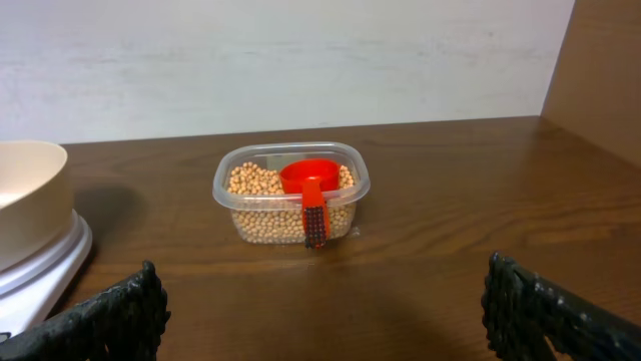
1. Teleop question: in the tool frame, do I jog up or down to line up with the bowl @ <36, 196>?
Down
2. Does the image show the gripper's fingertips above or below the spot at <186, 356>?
Above
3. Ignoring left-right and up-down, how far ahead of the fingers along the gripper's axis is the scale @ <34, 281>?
Roughly 14.4 cm
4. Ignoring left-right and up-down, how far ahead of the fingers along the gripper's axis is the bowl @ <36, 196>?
Roughly 15.9 cm
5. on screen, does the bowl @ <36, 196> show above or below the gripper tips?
Above
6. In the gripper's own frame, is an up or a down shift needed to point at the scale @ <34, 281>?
Down
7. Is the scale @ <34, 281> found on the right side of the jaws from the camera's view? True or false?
False
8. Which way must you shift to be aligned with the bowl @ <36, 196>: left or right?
Left
